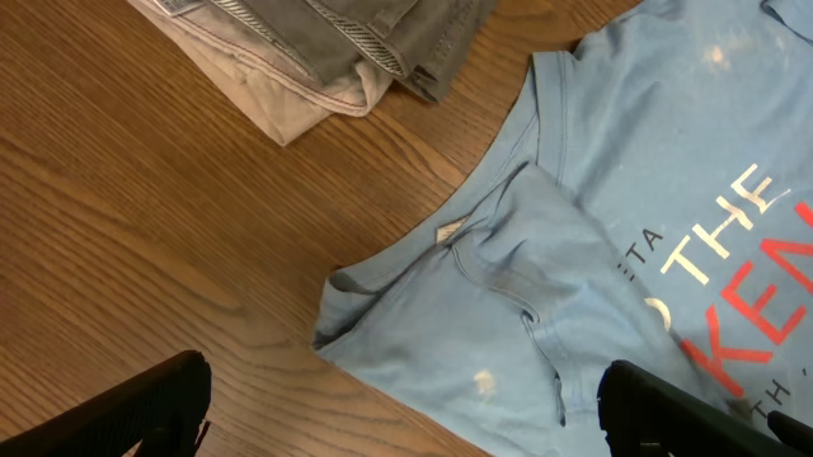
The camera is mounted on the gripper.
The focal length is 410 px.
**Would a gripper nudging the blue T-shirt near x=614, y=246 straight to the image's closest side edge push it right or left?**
right

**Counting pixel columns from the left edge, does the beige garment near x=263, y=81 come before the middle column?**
yes

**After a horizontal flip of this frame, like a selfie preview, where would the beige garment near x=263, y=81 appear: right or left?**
right

